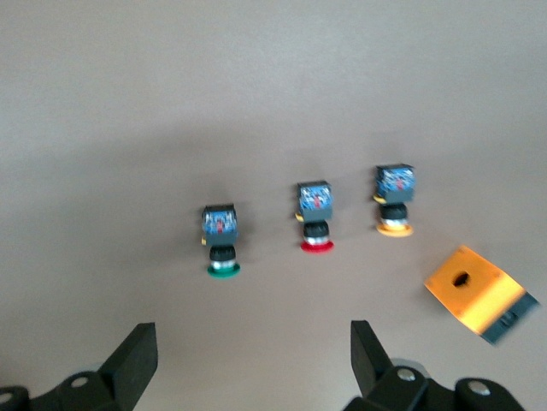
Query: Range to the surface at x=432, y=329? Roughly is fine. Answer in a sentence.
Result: The range from the camera to the surface at x=432, y=329 is 0.46 metres.
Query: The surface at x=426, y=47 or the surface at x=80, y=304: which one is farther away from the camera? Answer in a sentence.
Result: From the camera's viewpoint, the farther of the surface at x=426, y=47 and the surface at x=80, y=304 is the surface at x=80, y=304.
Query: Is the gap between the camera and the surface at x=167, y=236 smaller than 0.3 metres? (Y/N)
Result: N
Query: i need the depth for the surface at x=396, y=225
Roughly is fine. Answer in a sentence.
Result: The distance between the lens and the surface at x=396, y=225 is 0.37 metres.
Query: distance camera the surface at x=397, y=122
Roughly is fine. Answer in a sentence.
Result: The surface at x=397, y=122 has a depth from the camera of 0.36 metres.
